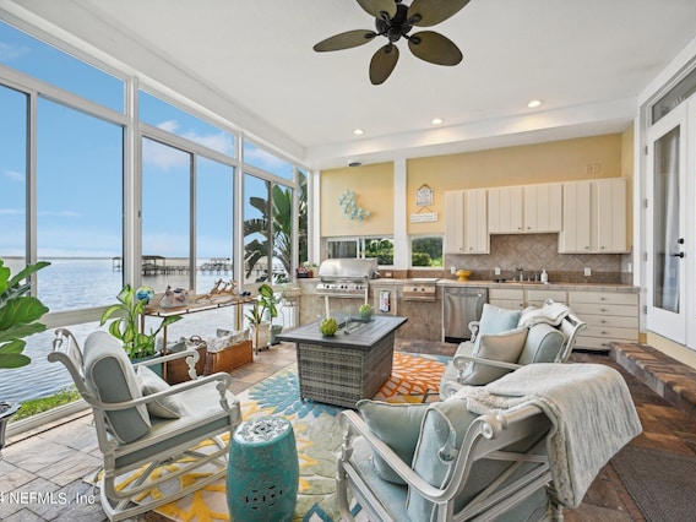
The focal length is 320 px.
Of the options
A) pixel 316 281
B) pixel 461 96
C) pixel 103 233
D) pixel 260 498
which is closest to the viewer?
pixel 260 498

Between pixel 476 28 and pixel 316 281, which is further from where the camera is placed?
pixel 316 281

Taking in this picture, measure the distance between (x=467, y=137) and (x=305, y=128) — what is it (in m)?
2.43

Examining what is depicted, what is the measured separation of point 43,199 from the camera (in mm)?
2614

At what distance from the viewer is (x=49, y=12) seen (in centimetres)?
242

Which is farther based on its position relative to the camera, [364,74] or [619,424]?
[364,74]

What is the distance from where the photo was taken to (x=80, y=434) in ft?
7.82

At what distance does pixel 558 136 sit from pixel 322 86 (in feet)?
11.3

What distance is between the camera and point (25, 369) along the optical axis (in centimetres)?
259

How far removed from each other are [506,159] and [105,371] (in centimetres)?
551

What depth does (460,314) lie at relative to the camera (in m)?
4.75

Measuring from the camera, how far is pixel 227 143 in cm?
441

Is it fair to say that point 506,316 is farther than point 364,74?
No

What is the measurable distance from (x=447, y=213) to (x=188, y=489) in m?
4.69

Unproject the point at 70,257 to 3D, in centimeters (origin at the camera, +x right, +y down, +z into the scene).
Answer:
(-238, -3, 279)

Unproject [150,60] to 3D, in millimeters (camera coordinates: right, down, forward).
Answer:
(-1902, -1929, 3119)

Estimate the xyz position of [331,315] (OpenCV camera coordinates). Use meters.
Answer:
(-0.17, 0.56, 3.30)

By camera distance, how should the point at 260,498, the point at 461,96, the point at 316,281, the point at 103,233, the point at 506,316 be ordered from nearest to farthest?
1. the point at 260,498
2. the point at 506,316
3. the point at 103,233
4. the point at 461,96
5. the point at 316,281

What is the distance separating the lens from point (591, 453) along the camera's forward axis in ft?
2.97

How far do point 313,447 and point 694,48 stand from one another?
4699mm

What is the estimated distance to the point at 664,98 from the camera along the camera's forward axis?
3538mm

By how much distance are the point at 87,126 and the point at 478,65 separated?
3.77m

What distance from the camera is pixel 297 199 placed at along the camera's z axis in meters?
6.09
